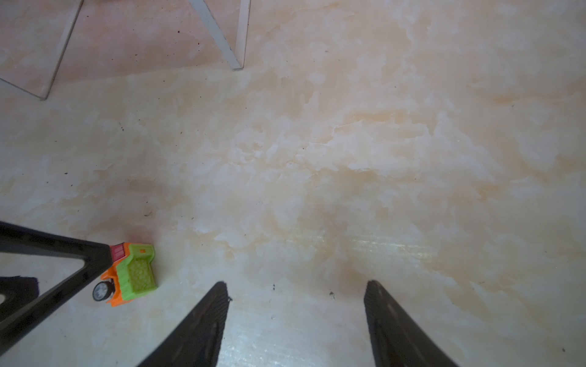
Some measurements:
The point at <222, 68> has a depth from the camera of 23.2cm.
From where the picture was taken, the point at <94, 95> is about 26.1cm away.
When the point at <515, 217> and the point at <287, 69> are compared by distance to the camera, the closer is the point at <515, 217>.
